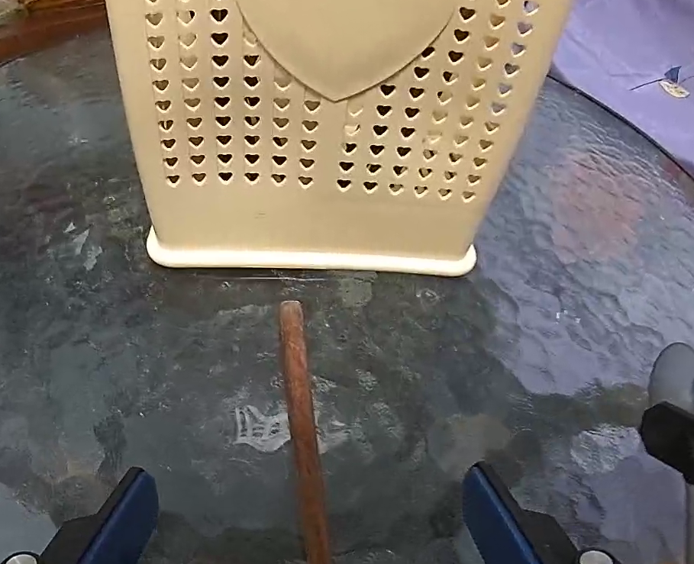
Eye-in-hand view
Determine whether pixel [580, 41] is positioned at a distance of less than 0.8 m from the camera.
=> Yes
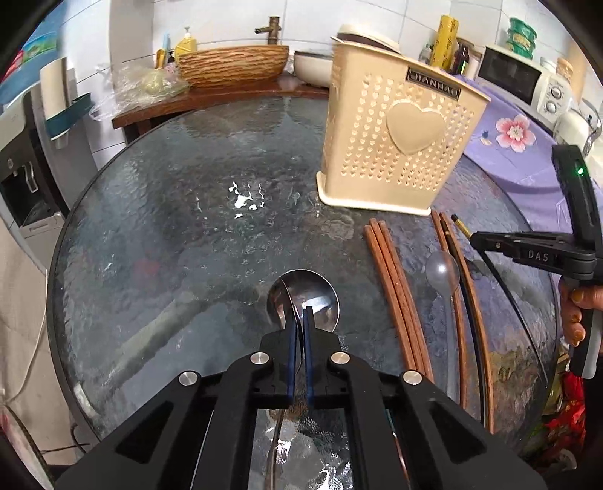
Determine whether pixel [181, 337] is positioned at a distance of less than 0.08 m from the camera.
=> No
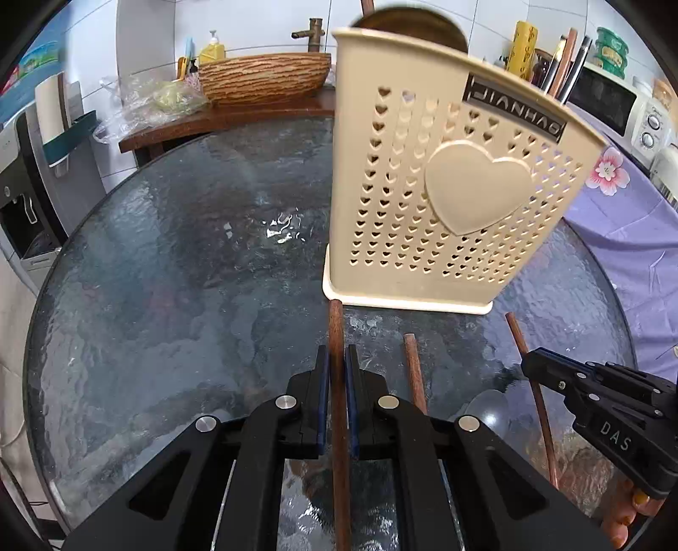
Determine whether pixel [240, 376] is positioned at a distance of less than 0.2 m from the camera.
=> Yes
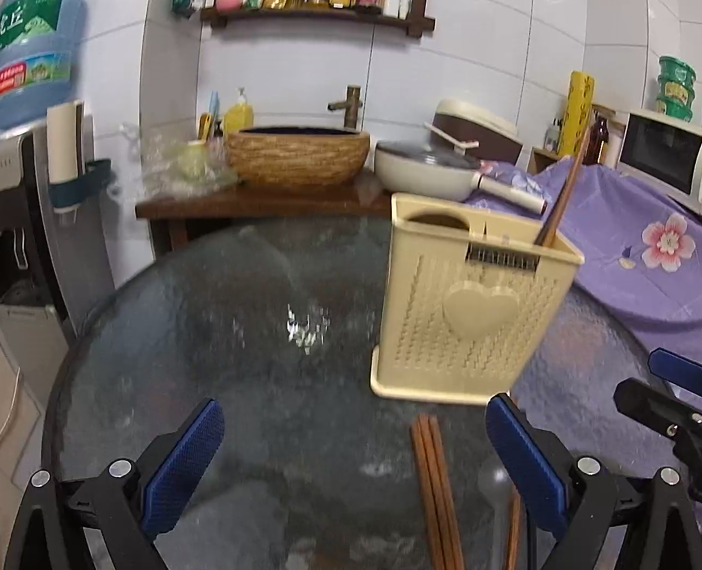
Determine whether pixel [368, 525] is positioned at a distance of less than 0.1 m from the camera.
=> No
